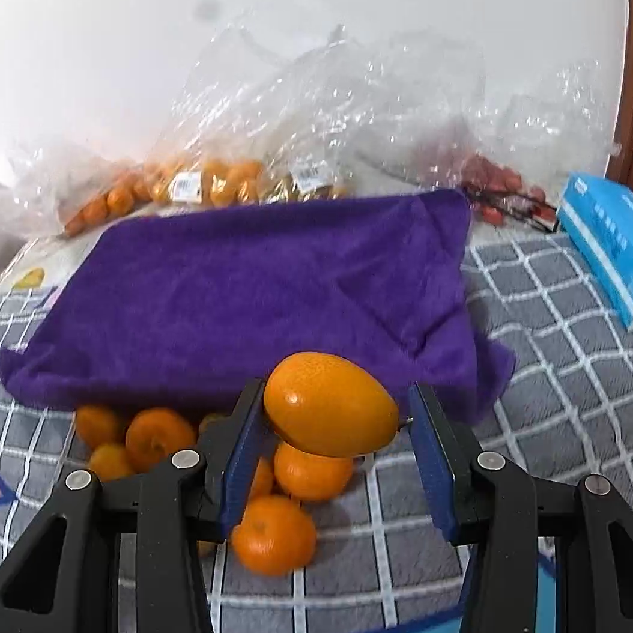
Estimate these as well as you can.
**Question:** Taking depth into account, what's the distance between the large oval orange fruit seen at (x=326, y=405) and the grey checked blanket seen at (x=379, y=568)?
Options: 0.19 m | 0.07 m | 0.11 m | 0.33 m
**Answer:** 0.11 m

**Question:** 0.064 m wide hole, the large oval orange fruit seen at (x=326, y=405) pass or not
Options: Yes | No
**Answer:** Yes

